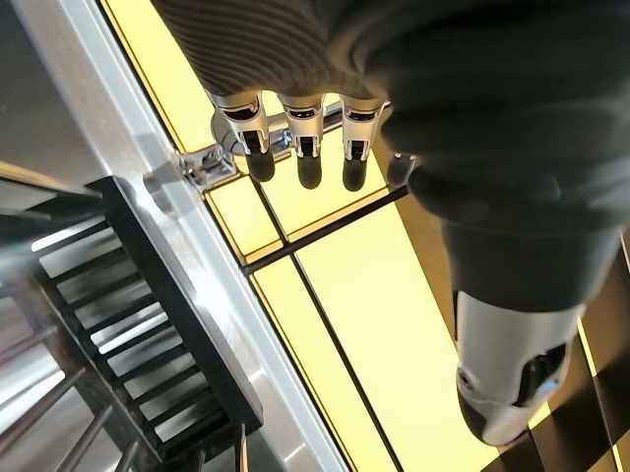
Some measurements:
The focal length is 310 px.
How far from the camera would you say point (488, 390) is? Round it. Approximately 0.08 metres.
Need to know if point (368, 120) is further from the camera than point (557, 376). Yes.
Figure out whether point (62, 239) or point (201, 16) is nearer the camera. Point (201, 16).
At what distance from the camera does point (293, 28) appear? Round it. Approximately 0.06 metres.
